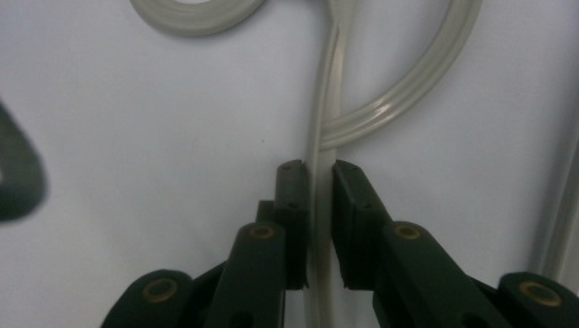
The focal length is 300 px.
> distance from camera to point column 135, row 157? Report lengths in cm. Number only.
11.1
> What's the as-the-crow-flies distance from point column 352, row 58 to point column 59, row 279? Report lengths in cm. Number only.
13.7
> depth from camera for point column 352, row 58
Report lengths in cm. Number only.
10.7
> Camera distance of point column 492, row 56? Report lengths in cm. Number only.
10.4
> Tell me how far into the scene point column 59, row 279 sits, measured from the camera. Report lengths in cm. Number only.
11.1
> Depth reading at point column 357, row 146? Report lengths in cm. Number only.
10.3
